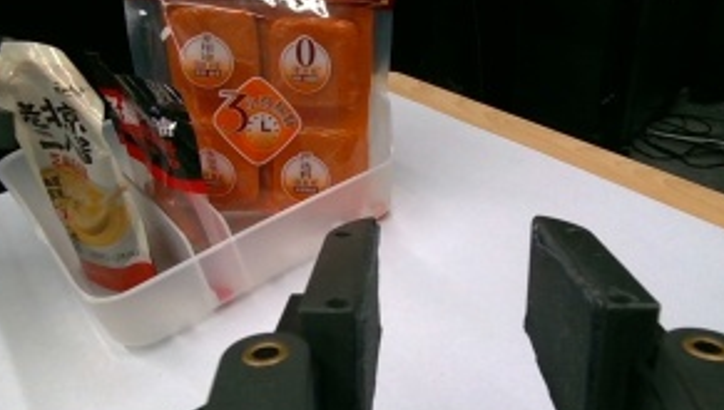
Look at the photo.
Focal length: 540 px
In this image, the depth of the spot at pixel (175, 185) is roughly 32.9 cm.
Looking at the spot at pixel (105, 180) and the spot at pixel (697, 130), the one further back is the spot at pixel (697, 130).
The camera depth at the spot at pixel (710, 175) is 162.3 cm.
The camera is separated from the spot at pixel (663, 356) by 6.4 cm.
Seen from the camera, the spot at pixel (389, 140) lies at a depth of 40.1 cm.
The picture puts the spot at pixel (197, 50) at a depth of 38.4 cm.
